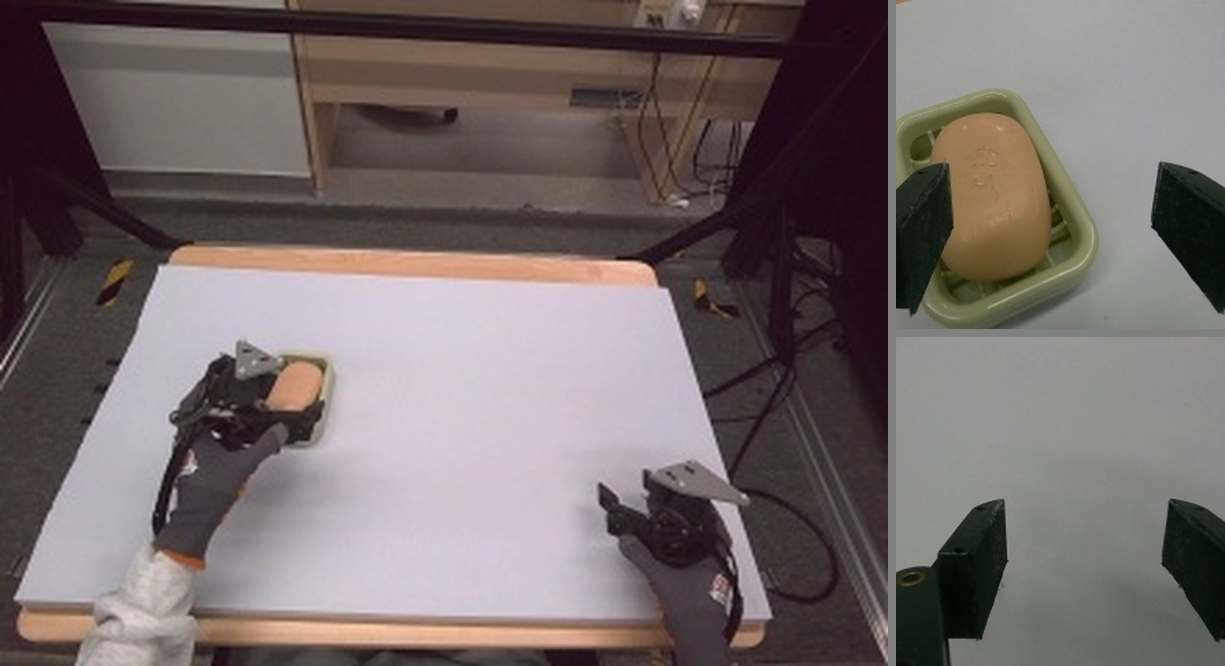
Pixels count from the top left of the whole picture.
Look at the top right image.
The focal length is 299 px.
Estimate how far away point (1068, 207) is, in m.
0.147
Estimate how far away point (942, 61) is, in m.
0.249
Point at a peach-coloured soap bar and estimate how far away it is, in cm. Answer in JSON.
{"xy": [995, 196], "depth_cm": 13.1}
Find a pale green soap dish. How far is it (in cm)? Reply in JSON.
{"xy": [1077, 211], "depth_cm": 14.3}
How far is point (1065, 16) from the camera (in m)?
0.278
